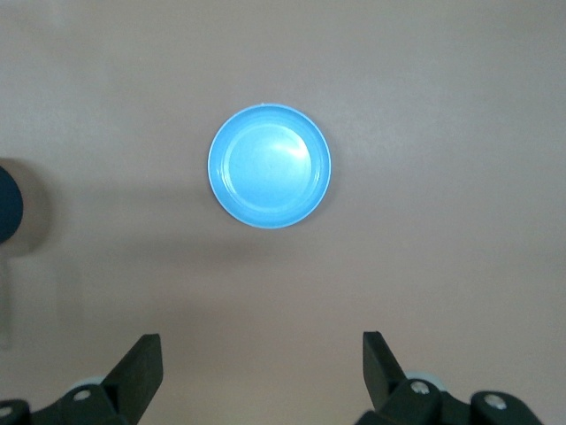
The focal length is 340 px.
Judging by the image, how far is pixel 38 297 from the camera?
0.615 metres

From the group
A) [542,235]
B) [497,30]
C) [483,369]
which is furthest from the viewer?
[483,369]

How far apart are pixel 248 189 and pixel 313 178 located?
0.356ft

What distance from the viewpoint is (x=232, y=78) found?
55.1 centimetres

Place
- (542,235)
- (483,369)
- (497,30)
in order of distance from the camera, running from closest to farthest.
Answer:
(497,30) → (542,235) → (483,369)

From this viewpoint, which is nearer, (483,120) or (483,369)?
(483,120)

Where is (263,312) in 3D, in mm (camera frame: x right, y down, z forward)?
(-38, 177, 613)

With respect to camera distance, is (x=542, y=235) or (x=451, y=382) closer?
(x=542, y=235)

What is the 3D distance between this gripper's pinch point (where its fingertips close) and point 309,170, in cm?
42.4

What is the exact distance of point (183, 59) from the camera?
21.57 inches

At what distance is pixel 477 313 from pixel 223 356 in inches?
18.30

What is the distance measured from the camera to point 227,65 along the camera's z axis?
0.548 m

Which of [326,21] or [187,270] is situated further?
[187,270]

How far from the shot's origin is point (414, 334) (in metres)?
0.614

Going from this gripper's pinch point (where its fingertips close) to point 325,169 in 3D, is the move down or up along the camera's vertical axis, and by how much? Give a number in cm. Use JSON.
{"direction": "up", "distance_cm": 13.1}

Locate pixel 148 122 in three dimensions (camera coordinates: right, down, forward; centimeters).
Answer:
(-22.7, -15.1, 56.4)

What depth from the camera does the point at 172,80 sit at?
0.553m

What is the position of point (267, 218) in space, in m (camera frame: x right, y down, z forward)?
(-0.029, 0.007, 0.573)

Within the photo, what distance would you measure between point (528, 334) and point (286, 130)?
56.3 cm

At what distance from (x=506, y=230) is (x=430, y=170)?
0.562ft

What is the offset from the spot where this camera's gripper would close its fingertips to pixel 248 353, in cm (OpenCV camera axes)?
(-5.7, 19.6, 46.2)

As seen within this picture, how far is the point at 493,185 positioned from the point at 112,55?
2.172ft

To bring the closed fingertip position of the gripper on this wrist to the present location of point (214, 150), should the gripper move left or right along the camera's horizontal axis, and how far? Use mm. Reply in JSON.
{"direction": "left", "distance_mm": 103}

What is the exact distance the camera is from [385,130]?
56.0 centimetres

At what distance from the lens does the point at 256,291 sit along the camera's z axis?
607mm

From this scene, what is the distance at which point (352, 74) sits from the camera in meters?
0.547

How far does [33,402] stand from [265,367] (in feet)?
1.474
